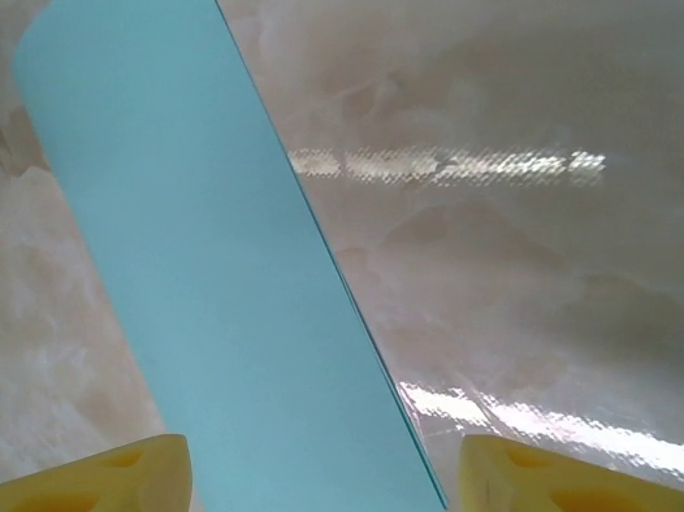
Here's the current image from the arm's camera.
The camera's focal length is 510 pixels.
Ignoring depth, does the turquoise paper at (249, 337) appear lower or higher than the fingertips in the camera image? Higher
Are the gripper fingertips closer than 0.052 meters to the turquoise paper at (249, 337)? No
